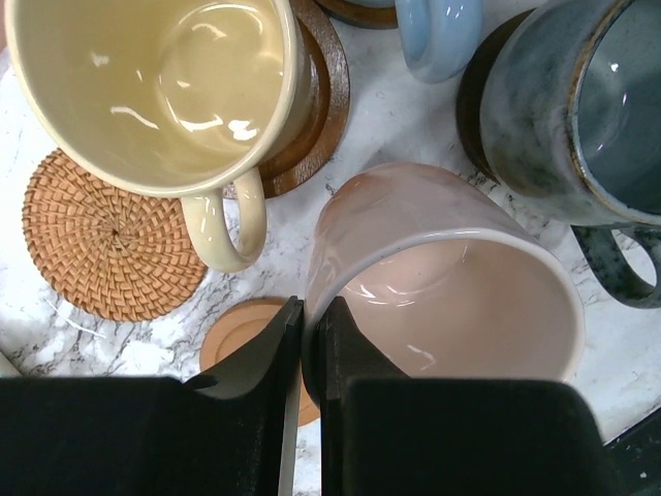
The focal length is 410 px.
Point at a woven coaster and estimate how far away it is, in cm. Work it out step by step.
Position in the image: (111, 248)
Opposite edges: (23, 209), (198, 284)
Apparent size = √((198 − 23)² + (284 − 209)²) = 190 px
Real size ≈ 10.6 cm
Depth = focal length × real size ÷ apparent size = 410 × 10.6 ÷ 190 = 22.9 cm
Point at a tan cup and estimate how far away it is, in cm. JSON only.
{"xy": [52, 35], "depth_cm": 12.1}
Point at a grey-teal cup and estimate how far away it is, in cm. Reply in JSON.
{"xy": [570, 111], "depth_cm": 12.3}
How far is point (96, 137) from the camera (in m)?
0.130
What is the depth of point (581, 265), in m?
0.233
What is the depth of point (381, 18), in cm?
19.2
